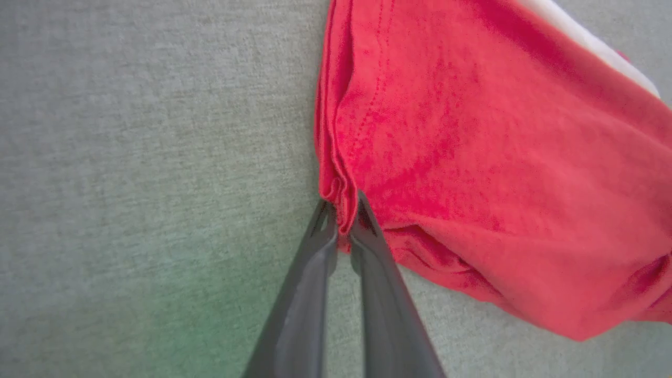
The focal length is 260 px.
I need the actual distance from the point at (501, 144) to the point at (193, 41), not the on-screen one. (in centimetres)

14.5

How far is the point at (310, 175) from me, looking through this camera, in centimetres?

10.2

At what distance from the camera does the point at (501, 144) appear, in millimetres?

128

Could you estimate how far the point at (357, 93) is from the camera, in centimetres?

10.9

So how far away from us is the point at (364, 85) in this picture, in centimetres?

10.9

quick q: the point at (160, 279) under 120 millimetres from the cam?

yes

